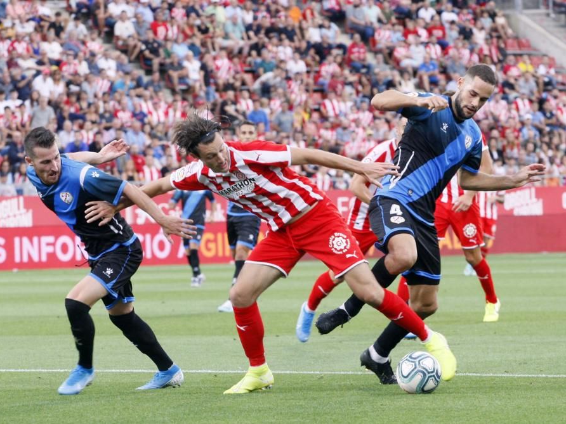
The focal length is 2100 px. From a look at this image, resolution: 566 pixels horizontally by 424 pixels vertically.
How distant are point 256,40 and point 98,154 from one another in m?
45.1

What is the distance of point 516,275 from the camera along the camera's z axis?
40.3 metres

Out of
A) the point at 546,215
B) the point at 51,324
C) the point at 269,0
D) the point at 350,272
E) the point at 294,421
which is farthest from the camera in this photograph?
the point at 269,0

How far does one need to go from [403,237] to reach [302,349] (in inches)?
198

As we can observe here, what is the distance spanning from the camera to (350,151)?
56.1 meters

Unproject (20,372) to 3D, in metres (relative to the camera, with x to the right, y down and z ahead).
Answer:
(-2.25, 1.37, 17.99)

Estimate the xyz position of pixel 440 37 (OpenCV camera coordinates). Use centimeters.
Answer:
(516, -575, 6893)

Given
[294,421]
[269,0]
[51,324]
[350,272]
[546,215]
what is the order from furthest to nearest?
1. [269,0]
2. [546,215]
3. [51,324]
4. [350,272]
5. [294,421]

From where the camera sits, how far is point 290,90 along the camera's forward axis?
196ft

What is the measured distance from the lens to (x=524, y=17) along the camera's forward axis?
250 feet

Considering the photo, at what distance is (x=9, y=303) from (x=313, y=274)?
39.1ft

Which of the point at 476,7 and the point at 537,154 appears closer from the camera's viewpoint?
the point at 537,154

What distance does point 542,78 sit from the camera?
68867 mm

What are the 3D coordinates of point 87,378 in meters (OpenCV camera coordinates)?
(-1.45, 1.24, 15.64)

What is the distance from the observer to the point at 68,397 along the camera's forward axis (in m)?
15.2

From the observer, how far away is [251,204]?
1535 centimetres

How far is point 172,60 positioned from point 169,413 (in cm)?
4499

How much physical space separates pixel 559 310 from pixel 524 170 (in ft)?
36.6

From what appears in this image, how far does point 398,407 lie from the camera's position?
13.6m

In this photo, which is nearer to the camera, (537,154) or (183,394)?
(183,394)

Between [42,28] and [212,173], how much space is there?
40967 mm

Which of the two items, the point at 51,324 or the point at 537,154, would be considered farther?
the point at 537,154

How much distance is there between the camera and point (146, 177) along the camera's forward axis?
162 feet
